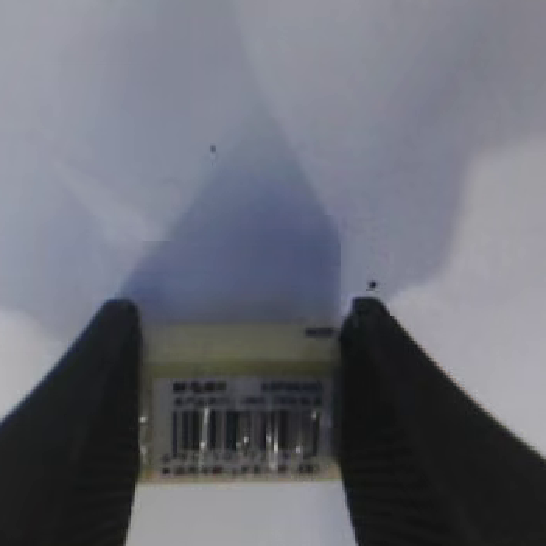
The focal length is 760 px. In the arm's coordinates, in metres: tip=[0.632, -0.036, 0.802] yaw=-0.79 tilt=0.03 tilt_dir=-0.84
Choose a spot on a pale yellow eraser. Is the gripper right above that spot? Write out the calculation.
Pale yellow eraser: at (237, 419)
Going straight down, the gripper lands at: (236, 322)
Gap right in the picture ~ -0.001 m
Gap up in the picture ~ -0.008 m
Picture right, in the arm's axes = (cos(yaw), sin(yaw)) = (cos(-0.79), sin(-0.79)) = (0.704, -0.710)
Picture up, in the arm's axes = (-sin(yaw), cos(yaw)) = (0.710, 0.704)
Move = gap right * picture right + gap up * picture up = -0.001 * (0.704, -0.710) + (-0.008) * (0.710, 0.704) = (-0.006, -0.005) m
Target = tip + move = (0.632, -0.036) + (-0.006, -0.005) = (0.626, -0.041) m
Length of the move = sqrt((-0.006)**2 + (-0.005)**2) = 0.008 m
Lined up (within 0.02 m)? 0.008 < 0.02, so yes
